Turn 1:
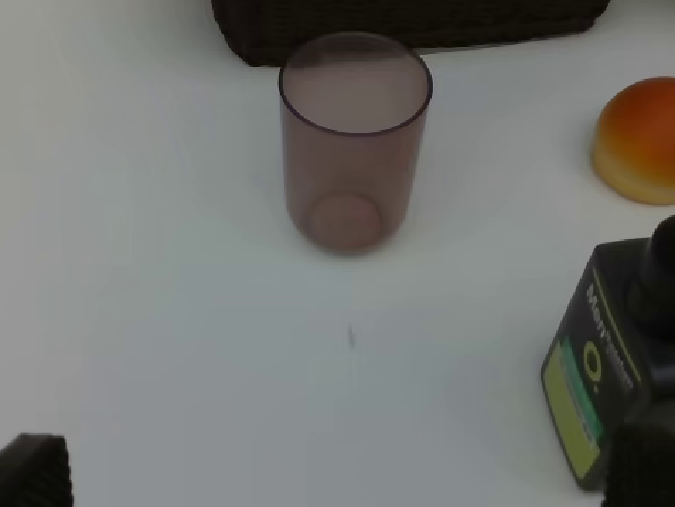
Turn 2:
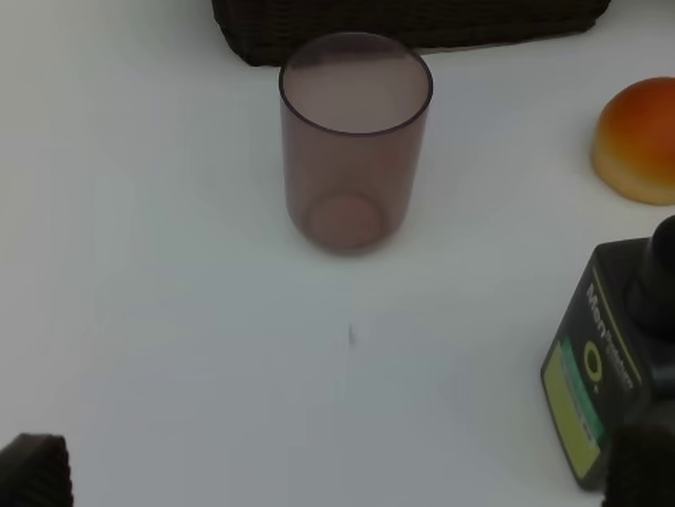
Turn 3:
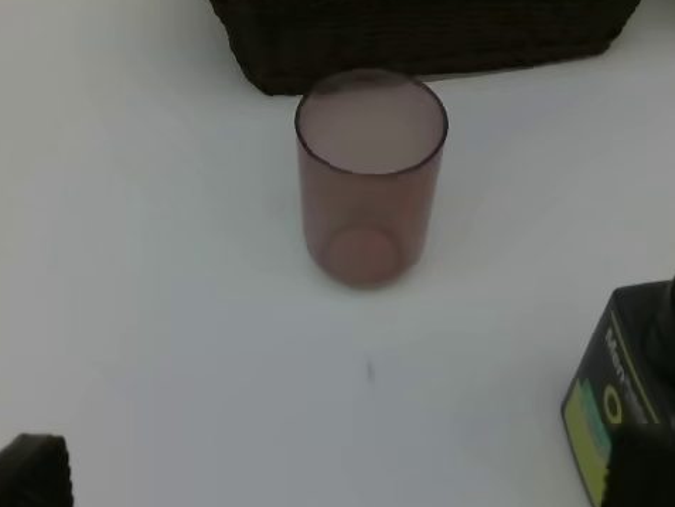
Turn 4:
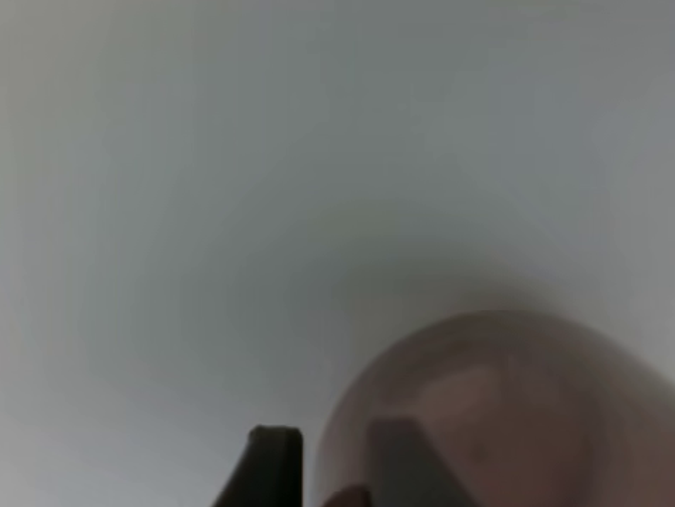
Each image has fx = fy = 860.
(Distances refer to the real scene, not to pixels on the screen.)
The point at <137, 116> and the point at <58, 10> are 1.8cm apart.
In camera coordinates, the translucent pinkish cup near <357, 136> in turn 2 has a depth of 35.3cm.
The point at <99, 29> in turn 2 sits 53.4cm from the camera.
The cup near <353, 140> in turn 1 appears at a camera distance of 35.4cm.
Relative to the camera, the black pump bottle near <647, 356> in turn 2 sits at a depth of 28.5cm.
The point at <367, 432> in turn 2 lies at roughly 37.3cm from the camera.
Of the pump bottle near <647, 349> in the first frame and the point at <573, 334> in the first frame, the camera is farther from the point at <573, 334> in the first frame.
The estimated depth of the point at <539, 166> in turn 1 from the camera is 47.4cm.
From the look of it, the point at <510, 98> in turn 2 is 50.7cm from the camera.
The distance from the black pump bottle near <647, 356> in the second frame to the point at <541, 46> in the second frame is 30.1cm.
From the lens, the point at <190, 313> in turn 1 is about 40.7cm away.
